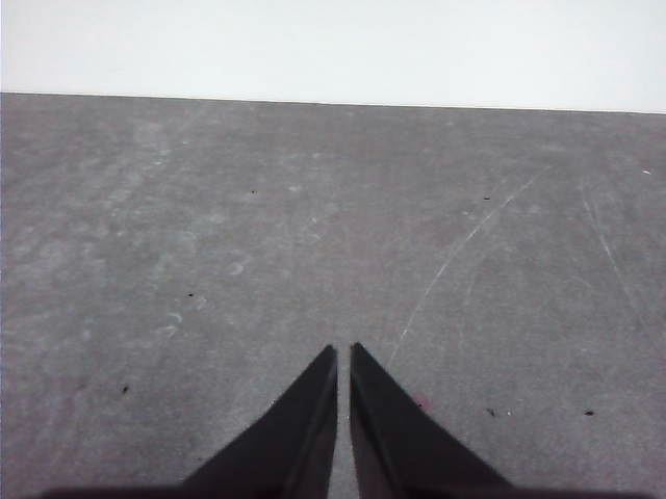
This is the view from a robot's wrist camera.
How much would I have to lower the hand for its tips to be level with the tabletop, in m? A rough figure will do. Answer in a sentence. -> The fingertips are 0.12 m off the tabletop.
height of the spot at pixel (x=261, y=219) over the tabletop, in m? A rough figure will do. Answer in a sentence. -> Measured up from the tabletop, the spot at pixel (x=261, y=219) is at 0.00 m.
